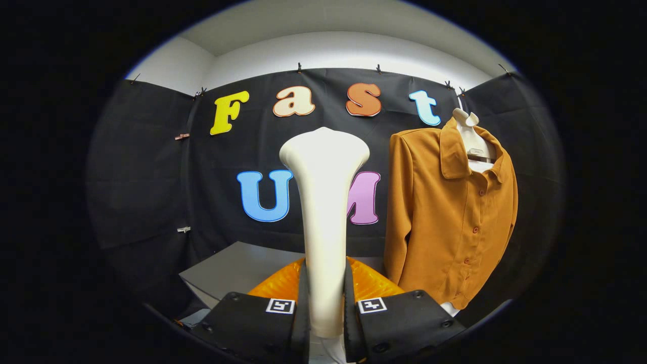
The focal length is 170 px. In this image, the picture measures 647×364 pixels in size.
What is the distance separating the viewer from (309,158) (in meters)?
0.13

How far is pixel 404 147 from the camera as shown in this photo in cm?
30.0

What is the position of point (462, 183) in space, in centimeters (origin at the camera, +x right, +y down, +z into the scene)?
(28.3, -1.2, 26.2)

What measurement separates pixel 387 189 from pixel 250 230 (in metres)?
0.79

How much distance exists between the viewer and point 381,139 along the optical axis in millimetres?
810

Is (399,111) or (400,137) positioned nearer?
(400,137)

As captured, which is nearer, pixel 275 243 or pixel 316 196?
pixel 316 196

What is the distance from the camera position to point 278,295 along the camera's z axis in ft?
0.25

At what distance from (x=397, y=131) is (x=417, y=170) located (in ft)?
2.11

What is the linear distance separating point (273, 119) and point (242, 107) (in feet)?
0.79

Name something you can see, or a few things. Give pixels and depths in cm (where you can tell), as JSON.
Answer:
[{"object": "cream garment steamer", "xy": [323, 212], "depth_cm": 12.0}, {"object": "white hanger", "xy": [467, 126]}, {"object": "orange shirt", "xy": [450, 212], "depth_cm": 27.2}, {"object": "grey table", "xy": [237, 268], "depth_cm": 37.3}]

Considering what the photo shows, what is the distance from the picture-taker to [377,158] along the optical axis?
32.04 inches

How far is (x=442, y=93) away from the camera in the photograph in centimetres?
77.2

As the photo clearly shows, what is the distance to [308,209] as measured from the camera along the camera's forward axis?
0.12 metres

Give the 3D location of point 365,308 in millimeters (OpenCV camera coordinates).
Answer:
(19, 67, 58)

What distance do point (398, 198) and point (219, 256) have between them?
1.814ft

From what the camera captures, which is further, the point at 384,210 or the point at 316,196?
the point at 384,210

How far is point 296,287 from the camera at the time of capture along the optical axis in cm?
8.7
